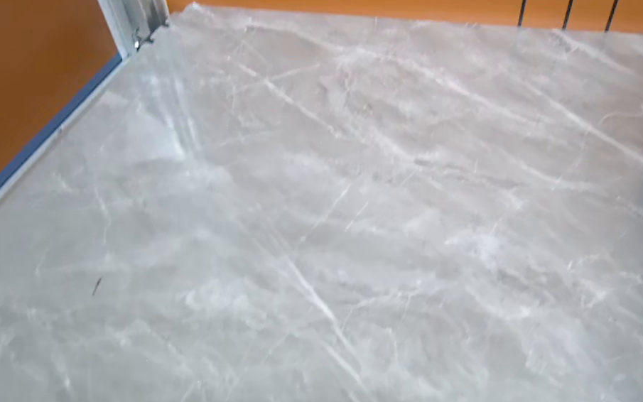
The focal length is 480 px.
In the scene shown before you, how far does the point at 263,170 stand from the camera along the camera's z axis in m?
0.277

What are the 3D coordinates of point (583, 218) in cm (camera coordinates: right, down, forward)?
(13.3, 0.8, 22.7)

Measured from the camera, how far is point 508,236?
0.224m

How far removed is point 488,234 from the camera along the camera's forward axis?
0.740ft

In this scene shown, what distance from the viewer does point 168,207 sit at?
0.858 feet

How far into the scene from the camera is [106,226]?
0.835 feet

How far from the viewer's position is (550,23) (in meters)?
0.406

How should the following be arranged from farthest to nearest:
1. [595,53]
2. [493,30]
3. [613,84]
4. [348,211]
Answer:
1. [493,30]
2. [595,53]
3. [613,84]
4. [348,211]

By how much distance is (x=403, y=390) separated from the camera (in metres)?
0.172

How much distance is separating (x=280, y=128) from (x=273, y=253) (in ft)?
0.325

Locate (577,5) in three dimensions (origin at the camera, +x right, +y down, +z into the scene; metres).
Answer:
(0.215, -0.150, 0.394)

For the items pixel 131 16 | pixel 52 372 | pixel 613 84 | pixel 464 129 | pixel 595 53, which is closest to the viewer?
pixel 52 372

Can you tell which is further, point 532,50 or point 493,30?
point 493,30

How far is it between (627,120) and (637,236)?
0.099 meters

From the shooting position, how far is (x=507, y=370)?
0.173m

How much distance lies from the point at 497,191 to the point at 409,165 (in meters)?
0.051

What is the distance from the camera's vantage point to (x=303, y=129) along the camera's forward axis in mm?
302

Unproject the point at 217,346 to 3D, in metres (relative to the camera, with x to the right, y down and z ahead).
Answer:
(-0.041, 0.056, 0.196)

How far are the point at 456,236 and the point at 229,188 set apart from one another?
0.123 m

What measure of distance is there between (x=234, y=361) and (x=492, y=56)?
0.276m

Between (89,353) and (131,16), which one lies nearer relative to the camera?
(89,353)

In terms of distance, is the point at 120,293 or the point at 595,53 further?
the point at 595,53

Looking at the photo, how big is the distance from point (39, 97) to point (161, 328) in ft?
0.860
